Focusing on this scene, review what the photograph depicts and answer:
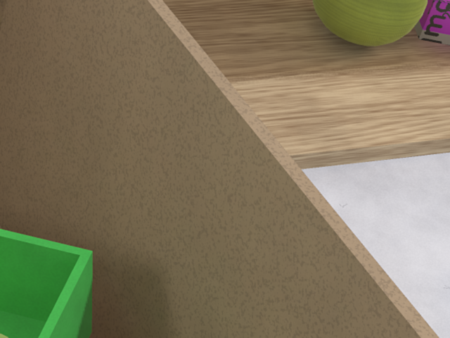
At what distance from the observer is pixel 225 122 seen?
0.50 m

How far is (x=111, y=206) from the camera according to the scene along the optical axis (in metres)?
0.58

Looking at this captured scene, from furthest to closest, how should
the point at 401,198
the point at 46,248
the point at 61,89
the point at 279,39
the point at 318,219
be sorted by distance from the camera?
the point at 279,39, the point at 401,198, the point at 61,89, the point at 46,248, the point at 318,219

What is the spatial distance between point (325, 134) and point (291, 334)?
0.33 m

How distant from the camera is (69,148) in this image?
1.975 feet

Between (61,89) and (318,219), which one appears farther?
(61,89)

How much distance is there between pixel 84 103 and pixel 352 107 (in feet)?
0.90

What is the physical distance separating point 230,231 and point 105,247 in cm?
9.5

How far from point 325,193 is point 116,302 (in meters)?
0.22

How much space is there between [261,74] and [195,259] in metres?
0.32

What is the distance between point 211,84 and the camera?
505mm

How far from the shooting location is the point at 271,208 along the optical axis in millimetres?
482

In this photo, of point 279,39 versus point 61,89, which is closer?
point 61,89

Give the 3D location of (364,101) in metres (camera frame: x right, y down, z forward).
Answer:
(0.081, -0.040, 0.836)

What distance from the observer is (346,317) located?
1.489ft

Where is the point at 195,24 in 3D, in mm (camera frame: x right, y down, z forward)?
(-17, -85, 851)

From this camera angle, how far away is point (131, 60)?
1.804 feet

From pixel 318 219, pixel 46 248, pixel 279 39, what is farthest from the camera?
pixel 279 39

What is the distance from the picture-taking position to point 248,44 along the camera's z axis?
850 mm

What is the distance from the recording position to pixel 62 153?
607 mm

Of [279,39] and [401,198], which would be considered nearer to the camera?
[401,198]

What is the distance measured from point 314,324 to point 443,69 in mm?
451

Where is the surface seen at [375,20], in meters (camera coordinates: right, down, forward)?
(0.089, -0.088, 0.849)
